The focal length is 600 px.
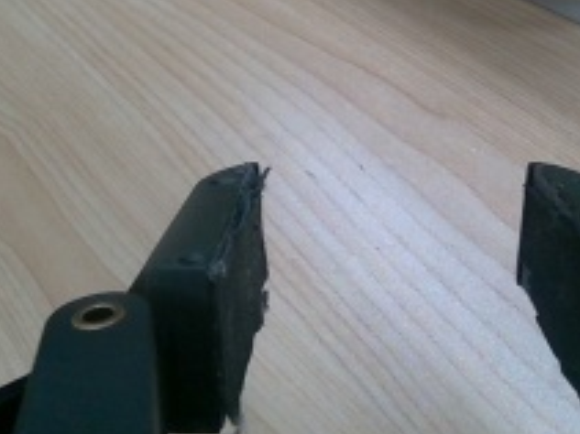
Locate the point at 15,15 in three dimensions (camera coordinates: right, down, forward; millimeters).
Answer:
(-127, -95, 284)

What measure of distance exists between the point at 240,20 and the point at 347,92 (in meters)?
0.064

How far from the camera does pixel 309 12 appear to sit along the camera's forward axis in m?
0.242

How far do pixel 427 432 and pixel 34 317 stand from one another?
13.0 cm

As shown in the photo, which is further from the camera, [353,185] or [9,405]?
[353,185]

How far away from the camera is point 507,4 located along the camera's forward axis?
22.1 cm

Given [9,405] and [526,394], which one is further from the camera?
[526,394]

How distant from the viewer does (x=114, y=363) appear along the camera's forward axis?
0.215 ft

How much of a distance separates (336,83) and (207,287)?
0.160 metres

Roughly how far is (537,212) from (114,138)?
0.177 metres

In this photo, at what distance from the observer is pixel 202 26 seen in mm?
252

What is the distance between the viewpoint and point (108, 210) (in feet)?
0.714

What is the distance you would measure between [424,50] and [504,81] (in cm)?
3.3

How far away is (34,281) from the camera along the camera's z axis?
0.211 metres

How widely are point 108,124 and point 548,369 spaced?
0.178 m

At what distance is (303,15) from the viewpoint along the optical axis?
0.242m

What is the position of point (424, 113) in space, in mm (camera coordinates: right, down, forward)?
(48, -37, 206)

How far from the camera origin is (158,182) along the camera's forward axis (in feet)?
0.716

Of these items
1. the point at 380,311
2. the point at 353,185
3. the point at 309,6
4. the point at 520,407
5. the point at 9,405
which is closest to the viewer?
the point at 9,405

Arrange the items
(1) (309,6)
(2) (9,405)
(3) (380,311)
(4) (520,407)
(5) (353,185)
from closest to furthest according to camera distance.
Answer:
(2) (9,405)
(4) (520,407)
(3) (380,311)
(5) (353,185)
(1) (309,6)

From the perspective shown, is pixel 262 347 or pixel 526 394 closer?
pixel 526 394

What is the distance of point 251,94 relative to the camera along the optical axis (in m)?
0.228

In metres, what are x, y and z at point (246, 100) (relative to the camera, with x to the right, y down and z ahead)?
(-0.016, -0.045, 0.227)
